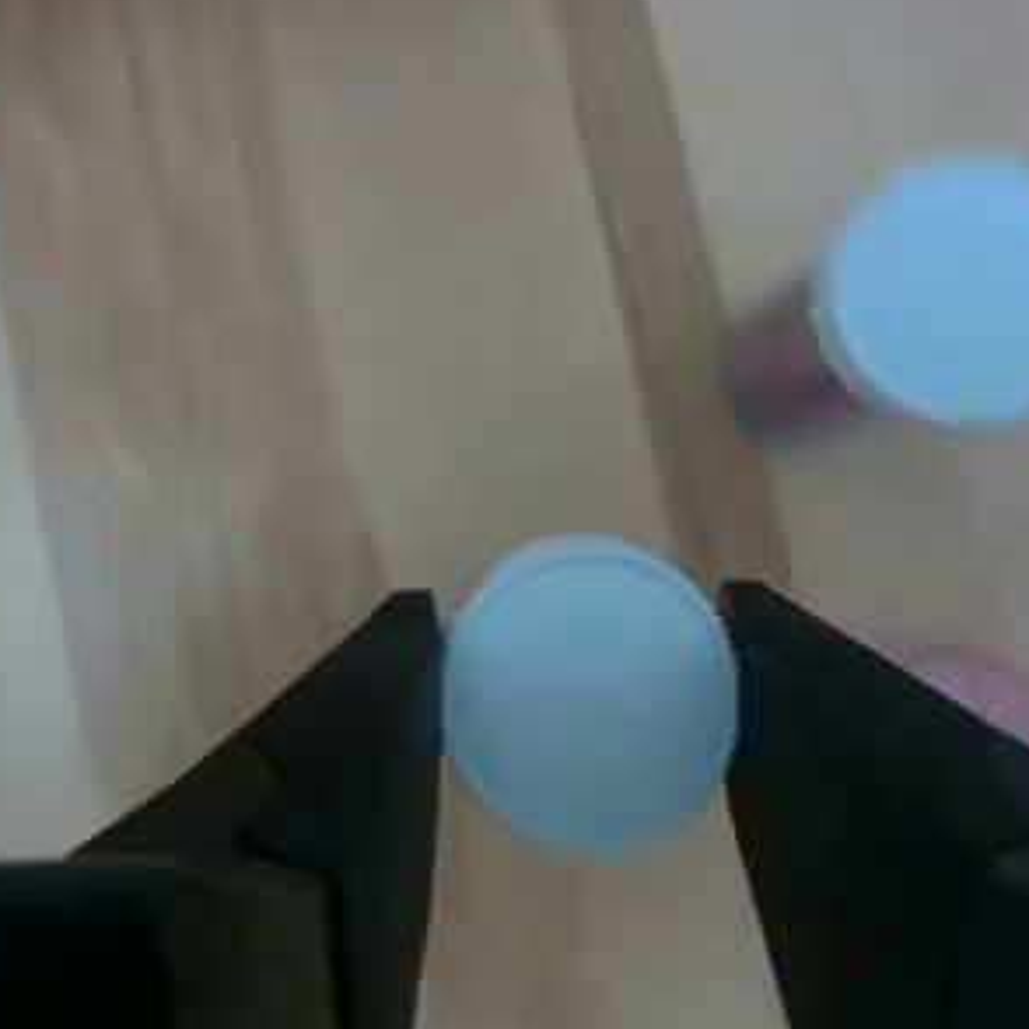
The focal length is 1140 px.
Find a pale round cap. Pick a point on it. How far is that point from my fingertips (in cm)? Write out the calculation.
Where the fingertips would meet: at (570, 644), depth ≈ 11.0 cm
Pale round cap: at (589, 659), depth ≈ 9.6 cm
Ahead = object depth - fingertip depth = 9.6 - 11.0 = -1.4 cm
Right of the fingertips ≈ 0.0 cm
Down from the fingertips ≈ -0.1 cm
Straight-line distance = √(ahead² + right² + down²) = √((-1.4)² + 0.0² + (-0.1)²) = 1.4 cm
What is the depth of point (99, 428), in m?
0.16
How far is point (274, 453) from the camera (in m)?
0.16
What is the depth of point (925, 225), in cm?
10.6
